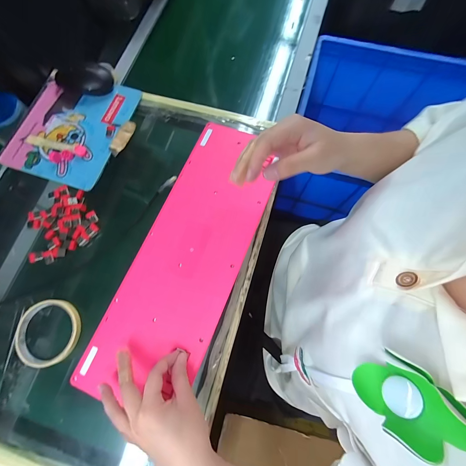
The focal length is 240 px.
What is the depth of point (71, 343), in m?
0.332
